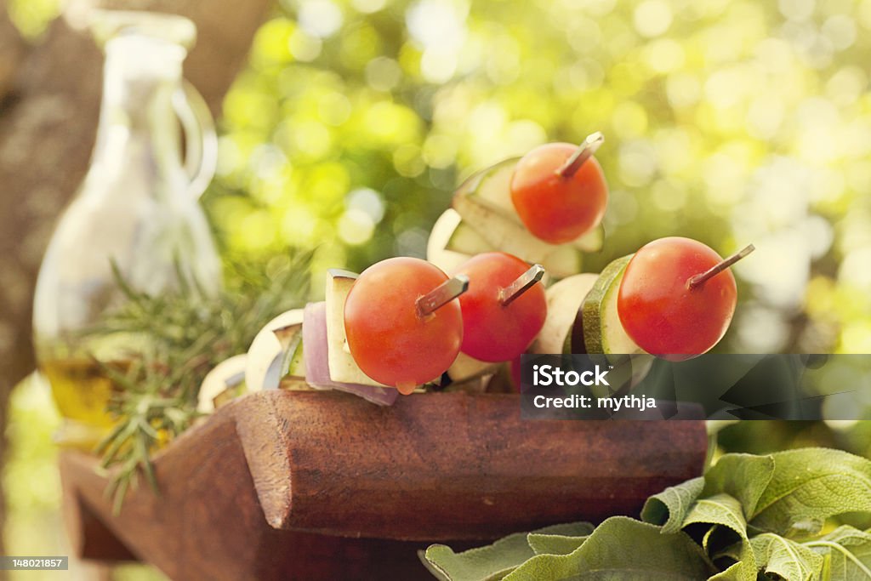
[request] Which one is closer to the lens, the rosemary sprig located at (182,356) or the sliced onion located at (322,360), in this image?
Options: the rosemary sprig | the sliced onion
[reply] the sliced onion
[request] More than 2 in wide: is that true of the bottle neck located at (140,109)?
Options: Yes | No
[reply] No
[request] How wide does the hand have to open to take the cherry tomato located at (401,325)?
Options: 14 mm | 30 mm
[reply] 30 mm
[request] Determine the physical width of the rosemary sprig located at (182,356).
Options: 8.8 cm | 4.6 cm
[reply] 4.6 cm
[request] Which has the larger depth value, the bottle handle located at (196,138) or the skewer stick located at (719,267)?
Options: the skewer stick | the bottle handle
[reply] the bottle handle
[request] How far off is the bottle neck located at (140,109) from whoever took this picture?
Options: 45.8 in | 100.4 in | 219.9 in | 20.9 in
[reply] 20.9 in
